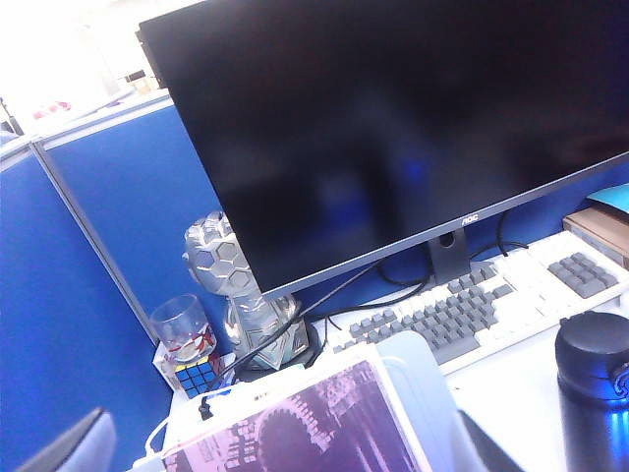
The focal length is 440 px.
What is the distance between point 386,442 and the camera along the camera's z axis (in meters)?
0.297

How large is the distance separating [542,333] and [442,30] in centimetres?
43.0

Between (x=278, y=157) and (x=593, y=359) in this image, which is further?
(x=278, y=157)

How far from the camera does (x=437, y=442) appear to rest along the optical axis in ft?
1.137

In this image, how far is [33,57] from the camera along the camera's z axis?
3.440 metres

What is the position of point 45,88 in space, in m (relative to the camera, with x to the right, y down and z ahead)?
(-2.174, -1.171, 3.512)

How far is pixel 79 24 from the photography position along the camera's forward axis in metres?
3.682

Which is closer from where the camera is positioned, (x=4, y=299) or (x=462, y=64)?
(x=4, y=299)

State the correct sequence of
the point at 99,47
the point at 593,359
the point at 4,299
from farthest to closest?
the point at 99,47, the point at 4,299, the point at 593,359

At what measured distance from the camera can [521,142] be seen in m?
0.594

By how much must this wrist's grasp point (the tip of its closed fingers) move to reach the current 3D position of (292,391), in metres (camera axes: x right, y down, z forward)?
(-0.011, 0.064, 0.200)

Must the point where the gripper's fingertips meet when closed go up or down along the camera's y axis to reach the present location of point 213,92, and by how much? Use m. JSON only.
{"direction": "up", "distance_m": 0.197}

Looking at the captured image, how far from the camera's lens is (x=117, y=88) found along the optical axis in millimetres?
3992

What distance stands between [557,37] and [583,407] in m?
0.435

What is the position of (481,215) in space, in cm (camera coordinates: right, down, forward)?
(22.2, -3.0, 62.8)

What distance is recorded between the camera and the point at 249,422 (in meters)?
0.289

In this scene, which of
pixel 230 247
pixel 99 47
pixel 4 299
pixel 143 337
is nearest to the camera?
pixel 4 299

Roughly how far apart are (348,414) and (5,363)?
13.69 inches

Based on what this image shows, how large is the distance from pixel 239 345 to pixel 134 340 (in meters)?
0.173

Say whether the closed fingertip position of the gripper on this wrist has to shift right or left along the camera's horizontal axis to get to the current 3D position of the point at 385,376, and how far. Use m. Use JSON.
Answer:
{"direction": "right", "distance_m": 0.052}

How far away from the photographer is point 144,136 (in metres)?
0.657

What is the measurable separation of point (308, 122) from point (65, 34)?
3977 mm

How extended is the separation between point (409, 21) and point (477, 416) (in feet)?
1.573

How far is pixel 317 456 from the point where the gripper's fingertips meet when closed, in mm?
221

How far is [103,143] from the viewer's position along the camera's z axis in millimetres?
650

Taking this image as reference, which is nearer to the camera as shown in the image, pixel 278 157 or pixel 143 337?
pixel 278 157

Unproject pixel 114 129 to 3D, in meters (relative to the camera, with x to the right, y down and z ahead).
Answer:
(-0.300, -0.155, 0.645)
